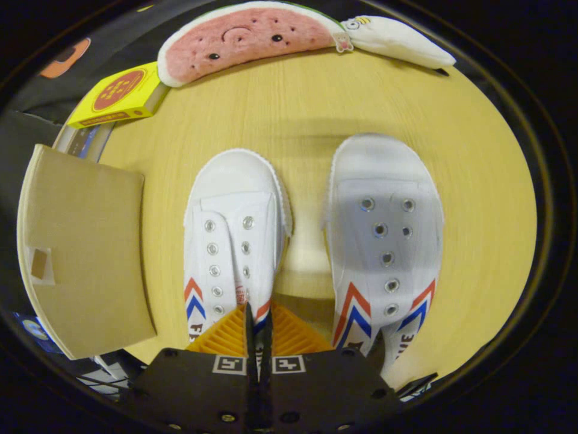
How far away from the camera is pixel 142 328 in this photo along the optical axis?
154 millimetres

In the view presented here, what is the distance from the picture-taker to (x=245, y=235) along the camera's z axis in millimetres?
131

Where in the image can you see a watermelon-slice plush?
[247, 39]

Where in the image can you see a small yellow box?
(120, 96)

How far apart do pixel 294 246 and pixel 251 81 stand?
0.815 feet

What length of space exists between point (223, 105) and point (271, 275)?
233mm

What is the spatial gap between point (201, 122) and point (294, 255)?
21.4 cm

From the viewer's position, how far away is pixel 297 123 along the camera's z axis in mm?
177

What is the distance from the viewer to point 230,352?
0.236 ft

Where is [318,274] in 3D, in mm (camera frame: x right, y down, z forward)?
(25, 55, 155)

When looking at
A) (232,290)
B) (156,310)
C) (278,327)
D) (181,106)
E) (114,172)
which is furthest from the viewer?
(181,106)

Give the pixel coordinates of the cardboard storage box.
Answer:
[84, 253]

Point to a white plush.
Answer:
(397, 39)

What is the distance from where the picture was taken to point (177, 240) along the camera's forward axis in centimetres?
18.3

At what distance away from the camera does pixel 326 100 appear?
0.576 feet

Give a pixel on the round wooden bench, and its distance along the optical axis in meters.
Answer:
[307, 102], 0.179 meters

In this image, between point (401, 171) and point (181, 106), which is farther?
point (181, 106)

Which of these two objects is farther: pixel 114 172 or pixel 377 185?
pixel 114 172

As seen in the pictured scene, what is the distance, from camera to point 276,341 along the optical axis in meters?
0.09

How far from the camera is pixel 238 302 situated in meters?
0.13

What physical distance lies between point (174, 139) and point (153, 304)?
255mm

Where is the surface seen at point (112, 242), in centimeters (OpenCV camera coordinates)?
(-19.4, 3.1, 14.6)
